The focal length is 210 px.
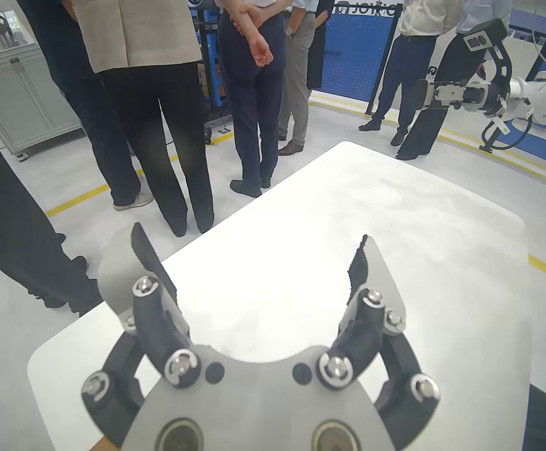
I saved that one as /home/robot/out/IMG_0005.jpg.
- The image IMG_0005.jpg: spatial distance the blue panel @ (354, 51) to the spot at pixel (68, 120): 3.50 m
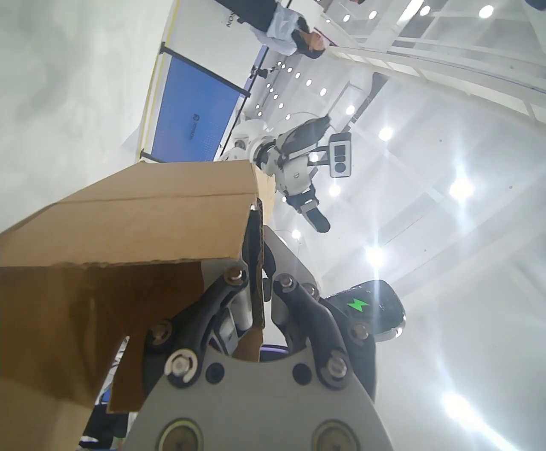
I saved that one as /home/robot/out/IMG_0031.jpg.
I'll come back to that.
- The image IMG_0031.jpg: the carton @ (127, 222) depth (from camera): 0.08 m
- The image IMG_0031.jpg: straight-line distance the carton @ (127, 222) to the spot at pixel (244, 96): 3.12 m
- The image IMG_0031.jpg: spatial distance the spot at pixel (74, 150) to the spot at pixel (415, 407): 5.00 m
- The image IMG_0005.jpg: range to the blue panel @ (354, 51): 2.40 m
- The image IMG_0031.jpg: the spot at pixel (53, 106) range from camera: 0.23 m
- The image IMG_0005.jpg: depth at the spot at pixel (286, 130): 2.02 m
